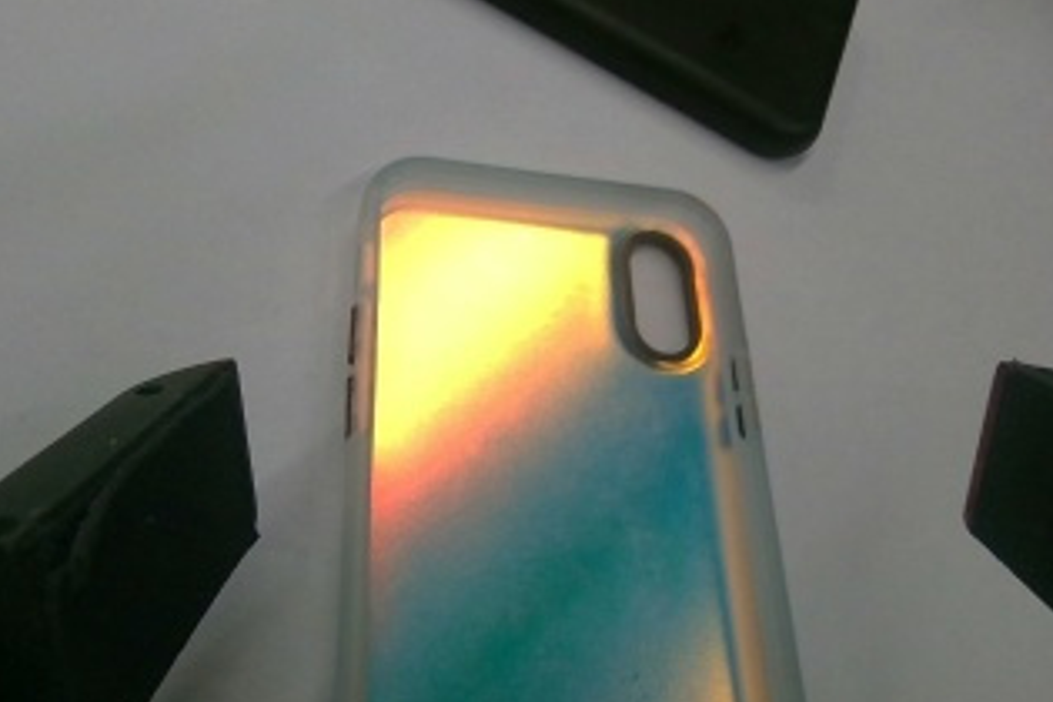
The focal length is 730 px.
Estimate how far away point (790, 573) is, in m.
0.138
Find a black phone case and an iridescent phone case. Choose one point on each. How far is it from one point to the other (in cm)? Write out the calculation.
Black phone case: at (727, 41), depth ~ 17.6 cm
Iridescent phone case: at (569, 646), depth ~ 12.1 cm
Offset in the image plane ~ 13.3 cm
Depth offset = 17.6 - 12.1 = 5.5 cm
Straight-line distance = sqrt(offset in the image plane**2 + depth offset**2) = sqrt(13.3**2 + 5.5**2) = 14.4 cm
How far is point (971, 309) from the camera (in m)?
0.179
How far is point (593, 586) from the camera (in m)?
0.126
